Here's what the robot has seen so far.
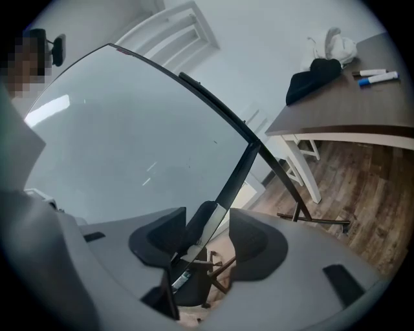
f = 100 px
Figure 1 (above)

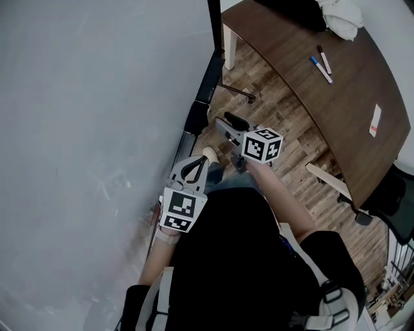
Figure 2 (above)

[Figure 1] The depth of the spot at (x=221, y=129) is 26.2 cm.
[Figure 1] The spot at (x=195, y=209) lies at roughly 19.7 cm from the camera.
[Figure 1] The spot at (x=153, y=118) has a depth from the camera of 20.5 cm.
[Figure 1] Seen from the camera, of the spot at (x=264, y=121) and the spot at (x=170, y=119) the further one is the spot at (x=264, y=121).
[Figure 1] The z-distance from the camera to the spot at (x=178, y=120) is 22.5 cm.
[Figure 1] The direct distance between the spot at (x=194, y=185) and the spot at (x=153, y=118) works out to 18.5 cm.
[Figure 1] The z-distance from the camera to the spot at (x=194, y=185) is 20.8 cm.
